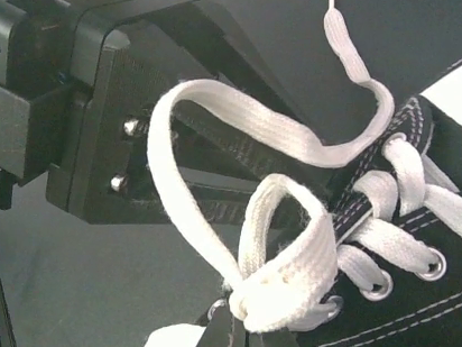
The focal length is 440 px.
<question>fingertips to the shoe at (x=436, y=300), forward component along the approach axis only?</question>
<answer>Around 25 mm</answer>
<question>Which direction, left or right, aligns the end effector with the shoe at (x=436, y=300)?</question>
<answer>Right</answer>
